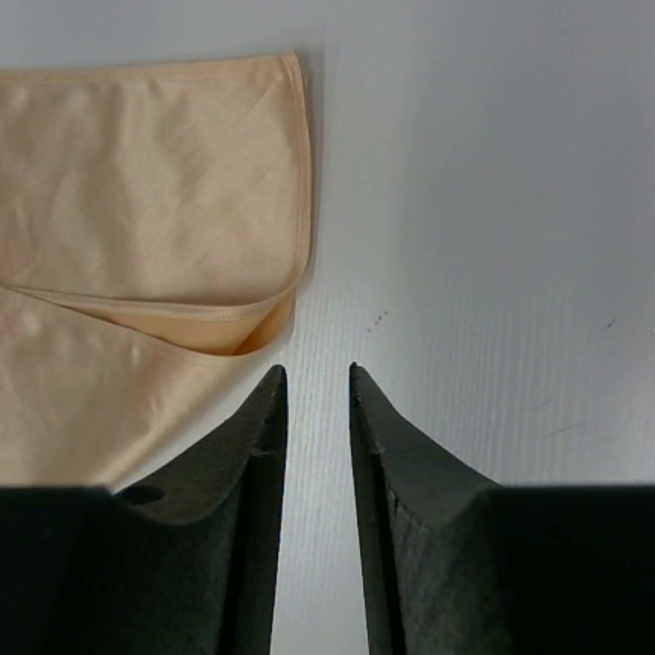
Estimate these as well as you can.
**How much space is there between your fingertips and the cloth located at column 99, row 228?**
About 255 millimeters straight-line.

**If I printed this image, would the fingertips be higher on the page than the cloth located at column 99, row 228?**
No.

